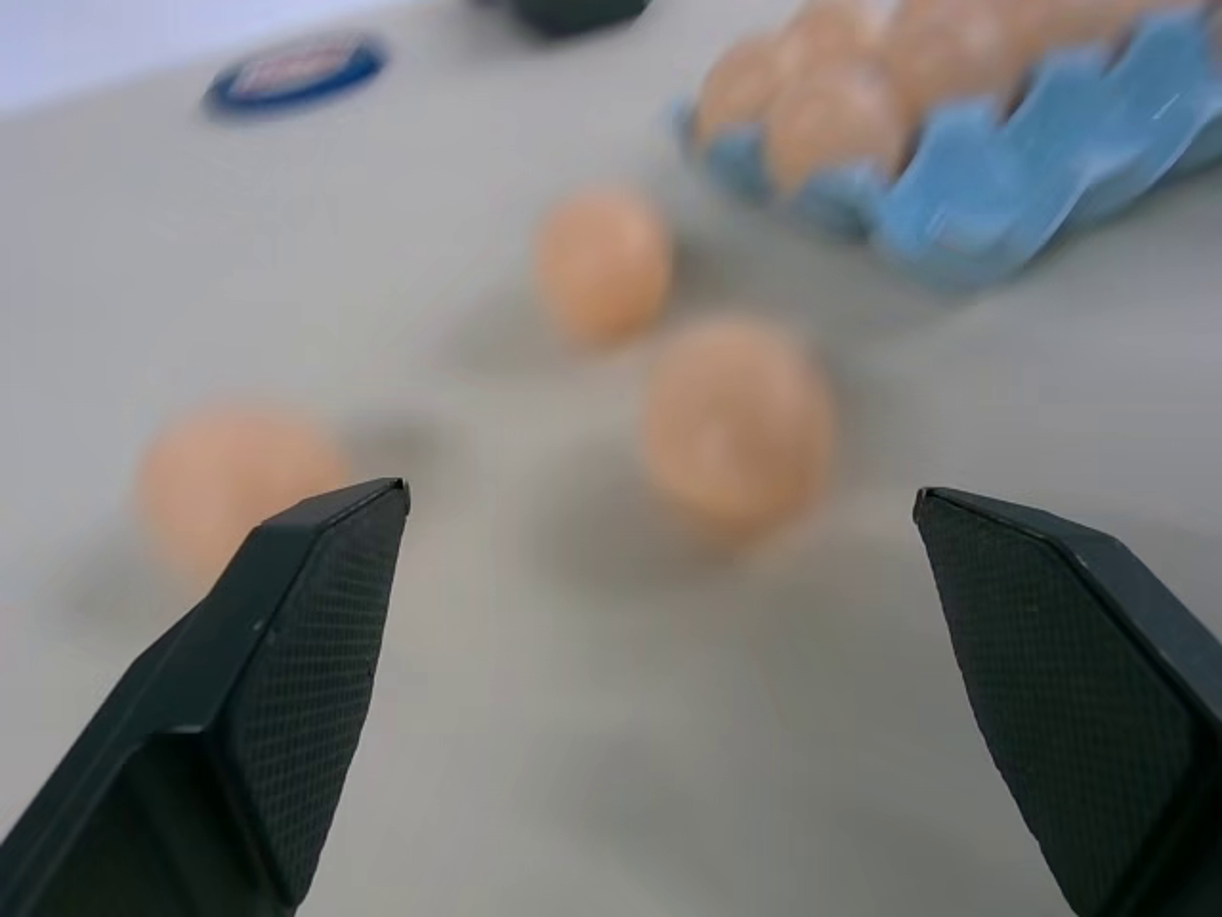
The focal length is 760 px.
In reality, the tan oval egg at (604,247) is 3.9 cm wide.
The distance between the camera and the tan oval egg at (604,247) comes out to 20.5 cm.
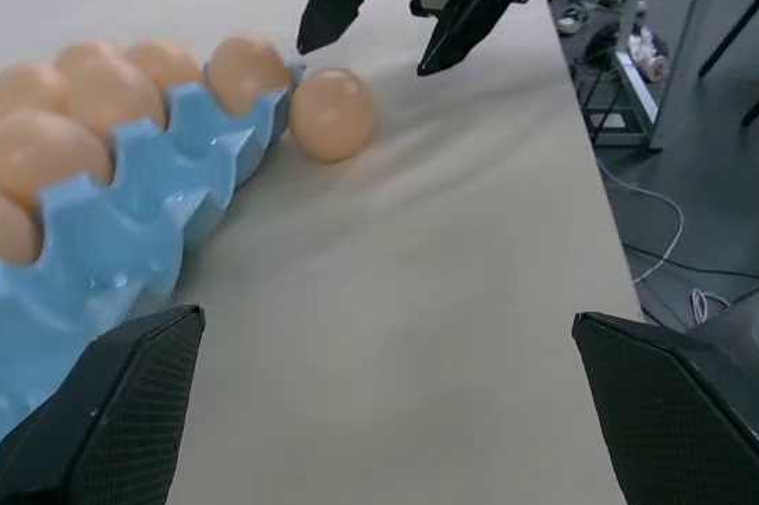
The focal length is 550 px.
The distance between the camera and the light blue moulded egg carton at (18,324) comes out to 15.2 cm.
